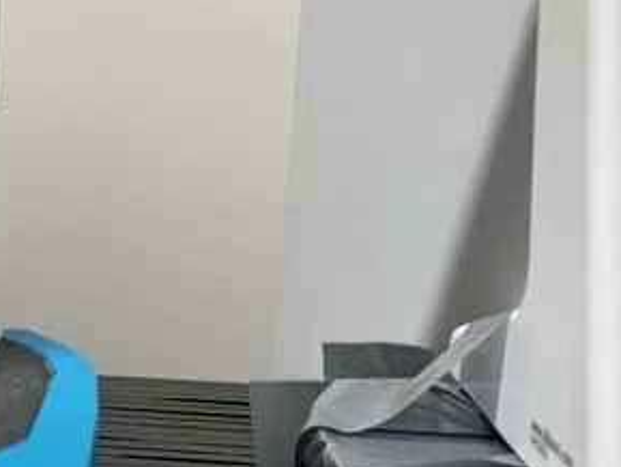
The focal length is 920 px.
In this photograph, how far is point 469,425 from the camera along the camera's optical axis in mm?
250

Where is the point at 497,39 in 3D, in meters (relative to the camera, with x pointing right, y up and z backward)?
(0.055, 0.058, -0.291)

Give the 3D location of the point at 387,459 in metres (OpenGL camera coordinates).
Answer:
(0.018, -0.055, -0.226)

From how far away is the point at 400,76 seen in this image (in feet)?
1.241

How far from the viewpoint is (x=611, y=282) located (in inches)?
7.46

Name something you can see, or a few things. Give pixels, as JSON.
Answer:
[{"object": "wall", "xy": [181, 37]}]

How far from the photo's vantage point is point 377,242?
15.58 inches

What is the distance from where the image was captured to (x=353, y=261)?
43.1 cm

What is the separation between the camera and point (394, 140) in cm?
38.0

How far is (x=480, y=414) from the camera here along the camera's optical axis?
0.833 feet

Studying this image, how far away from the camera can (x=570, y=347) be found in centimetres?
19.8
